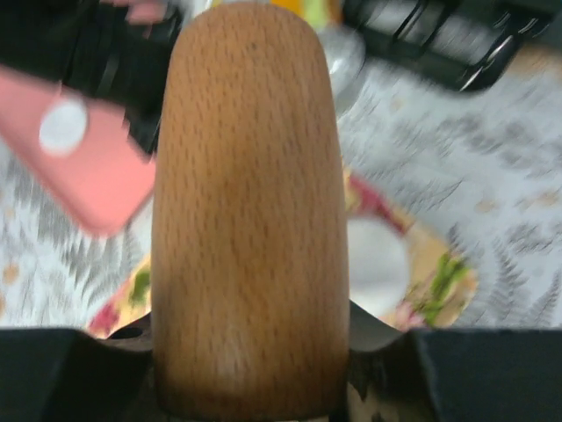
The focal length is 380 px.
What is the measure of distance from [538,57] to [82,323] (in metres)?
0.455

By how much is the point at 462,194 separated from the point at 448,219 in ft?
0.072

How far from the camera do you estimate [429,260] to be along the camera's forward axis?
0.949ft

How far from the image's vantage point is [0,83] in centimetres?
44.7

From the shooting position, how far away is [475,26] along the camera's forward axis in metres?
0.305

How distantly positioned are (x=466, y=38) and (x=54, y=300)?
44.7cm

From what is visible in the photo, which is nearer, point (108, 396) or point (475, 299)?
point (108, 396)

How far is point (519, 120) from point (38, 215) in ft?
1.511

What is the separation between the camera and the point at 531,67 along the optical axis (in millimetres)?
306

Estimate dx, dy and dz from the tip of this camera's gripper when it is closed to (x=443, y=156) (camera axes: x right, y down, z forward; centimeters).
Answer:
(13.6, -6.3, 15.8)

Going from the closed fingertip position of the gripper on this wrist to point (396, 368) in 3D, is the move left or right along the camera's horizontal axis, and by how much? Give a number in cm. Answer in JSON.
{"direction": "right", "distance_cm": 2.1}

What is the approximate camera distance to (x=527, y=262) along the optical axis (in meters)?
0.276

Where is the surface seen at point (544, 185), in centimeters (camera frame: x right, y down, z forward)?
(19.2, -1.8, 28.5)

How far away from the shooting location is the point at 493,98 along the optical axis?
12.11 inches

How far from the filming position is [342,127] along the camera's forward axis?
1.093 feet

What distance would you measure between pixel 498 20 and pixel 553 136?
94 millimetres

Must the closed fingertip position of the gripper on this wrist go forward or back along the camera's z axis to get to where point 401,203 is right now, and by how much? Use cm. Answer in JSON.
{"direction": "forward", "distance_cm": 15.7}

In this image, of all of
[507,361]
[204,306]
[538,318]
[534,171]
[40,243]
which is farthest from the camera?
[40,243]

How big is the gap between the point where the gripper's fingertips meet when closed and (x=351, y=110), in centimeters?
22.5

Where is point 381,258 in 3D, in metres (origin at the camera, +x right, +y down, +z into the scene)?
(0.075, 0.035, 0.288)

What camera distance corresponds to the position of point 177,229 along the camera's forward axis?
57 mm

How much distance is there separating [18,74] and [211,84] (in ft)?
0.675

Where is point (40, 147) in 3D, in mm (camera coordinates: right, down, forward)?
(-269, -71, 409)

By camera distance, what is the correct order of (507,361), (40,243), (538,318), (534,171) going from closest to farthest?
(507,361) < (538,318) < (534,171) < (40,243)

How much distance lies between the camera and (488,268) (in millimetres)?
281

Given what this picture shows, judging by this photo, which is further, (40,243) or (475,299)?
(40,243)

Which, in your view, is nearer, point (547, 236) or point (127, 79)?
point (127, 79)
